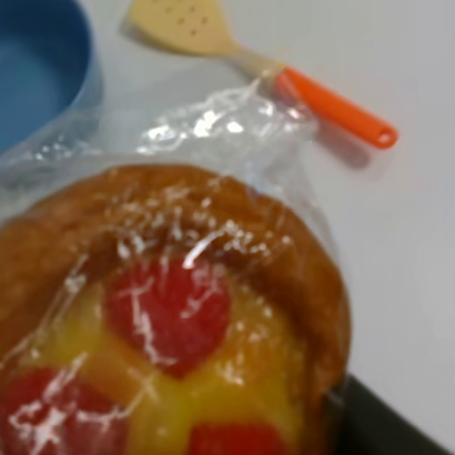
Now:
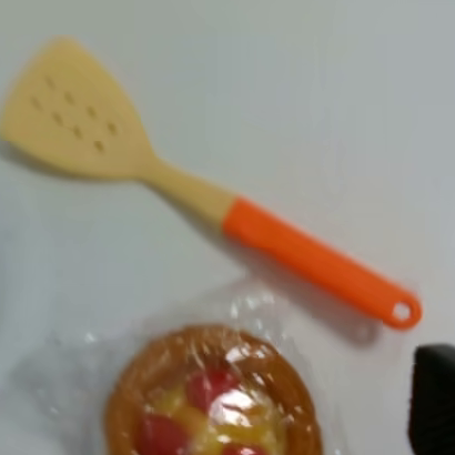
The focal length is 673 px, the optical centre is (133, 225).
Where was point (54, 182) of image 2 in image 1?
[161, 55]
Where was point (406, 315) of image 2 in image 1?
[387, 139]
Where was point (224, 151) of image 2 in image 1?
[279, 40]
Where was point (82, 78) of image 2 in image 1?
out of view
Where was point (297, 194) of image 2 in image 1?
[326, 70]
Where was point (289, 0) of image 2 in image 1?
out of view
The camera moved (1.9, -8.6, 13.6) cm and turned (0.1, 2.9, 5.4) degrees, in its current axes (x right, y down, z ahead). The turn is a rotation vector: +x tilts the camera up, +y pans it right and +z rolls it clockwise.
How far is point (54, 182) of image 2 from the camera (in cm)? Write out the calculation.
In image 1: (161, 55)
Lens distortion: small
Corrected for the turn = (161, 55) rotated by (-0.1, -2.9, -5.4) degrees = (111, 56)
Parallax in y = 56 - 182 = -126 px
Pixels from centre = 56 - 225 = -169 px
Depth = (focal length * move down - pixels from centre * move ahead) / parallax = (673 * (-8.6) - (-169) * 13.6) / (-126) = (-5787.8 - (-2298.4)) / (-126) = -3489.4 / (-126) = 27.7 cm
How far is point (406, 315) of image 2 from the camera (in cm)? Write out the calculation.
In image 1: (387, 139)
Lens distortion: small
Corrected for the turn = (387, 139) rotated by (-0.1, -2.9, -5.4) degrees = (340, 120)
Parallax in y = 120 - 315 = -195 px
Pixels from centre = 120 - 225 = -105 px
Depth = (focal length * move down - pixels from centre * move ahead) / parallax = (673 * (-8.6) - (-105) * 13.6) / (-195) = (-5787.8 - (-1428)) / (-195) = -4359.8 / (-195) = 22.4 cm
